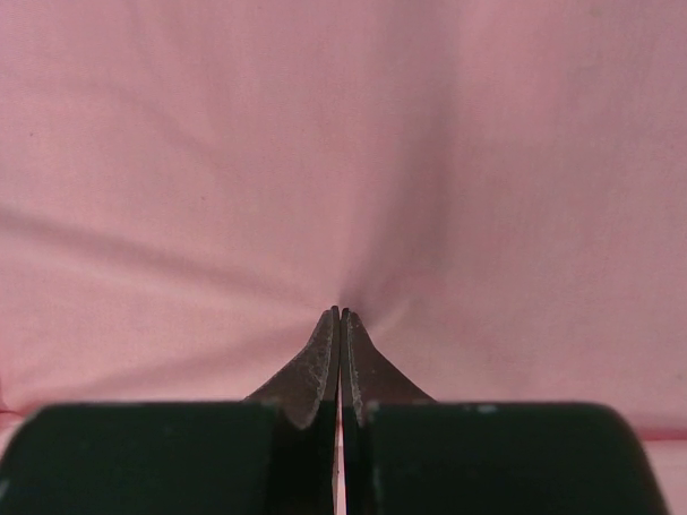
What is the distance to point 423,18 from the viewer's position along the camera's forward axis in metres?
0.132

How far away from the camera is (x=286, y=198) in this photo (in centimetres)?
15.4

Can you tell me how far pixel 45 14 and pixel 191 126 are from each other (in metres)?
0.062

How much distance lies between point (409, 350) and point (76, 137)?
0.144 m

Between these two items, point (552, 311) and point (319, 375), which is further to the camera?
point (552, 311)

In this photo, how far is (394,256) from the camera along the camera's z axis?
152 mm

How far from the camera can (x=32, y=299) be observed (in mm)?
183

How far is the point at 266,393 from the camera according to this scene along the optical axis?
0.083 metres

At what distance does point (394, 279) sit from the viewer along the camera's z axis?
154 millimetres

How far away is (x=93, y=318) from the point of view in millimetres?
180

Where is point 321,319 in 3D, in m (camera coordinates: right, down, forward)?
(-0.007, 0.019, 0.137)

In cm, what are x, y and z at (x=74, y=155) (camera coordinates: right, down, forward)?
(-10.0, -3.8, 16.3)

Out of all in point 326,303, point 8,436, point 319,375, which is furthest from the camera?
point 8,436

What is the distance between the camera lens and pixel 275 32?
0.140 meters

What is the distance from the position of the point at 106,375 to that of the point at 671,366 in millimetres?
215

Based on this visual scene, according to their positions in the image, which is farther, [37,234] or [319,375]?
[37,234]

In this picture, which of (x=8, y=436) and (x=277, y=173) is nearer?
(x=277, y=173)

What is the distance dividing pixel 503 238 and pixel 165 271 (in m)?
0.123

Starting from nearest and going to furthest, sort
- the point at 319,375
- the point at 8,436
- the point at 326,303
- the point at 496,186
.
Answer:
the point at 319,375
the point at 496,186
the point at 326,303
the point at 8,436

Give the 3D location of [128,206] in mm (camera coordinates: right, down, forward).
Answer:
(-80, -19, 165)

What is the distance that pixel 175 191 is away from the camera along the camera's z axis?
0.160 m

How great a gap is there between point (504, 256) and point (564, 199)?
1.00 inches

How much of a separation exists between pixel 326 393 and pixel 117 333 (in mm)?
133
